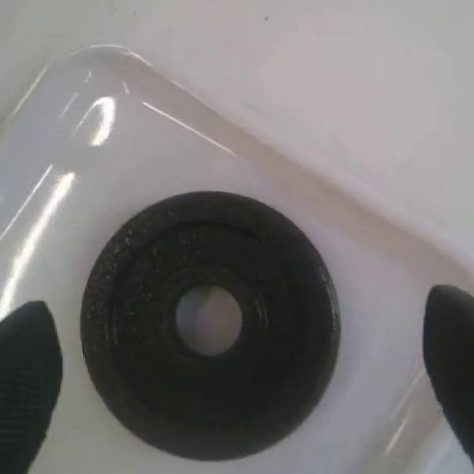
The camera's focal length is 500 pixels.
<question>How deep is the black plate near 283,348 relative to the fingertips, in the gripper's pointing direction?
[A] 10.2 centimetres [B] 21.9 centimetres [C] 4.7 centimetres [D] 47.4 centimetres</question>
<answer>[C] 4.7 centimetres</answer>
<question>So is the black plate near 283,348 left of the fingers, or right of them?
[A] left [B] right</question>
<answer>[B] right</answer>
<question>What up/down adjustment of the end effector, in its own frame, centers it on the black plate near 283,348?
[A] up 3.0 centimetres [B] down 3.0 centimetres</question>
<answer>[B] down 3.0 centimetres</answer>
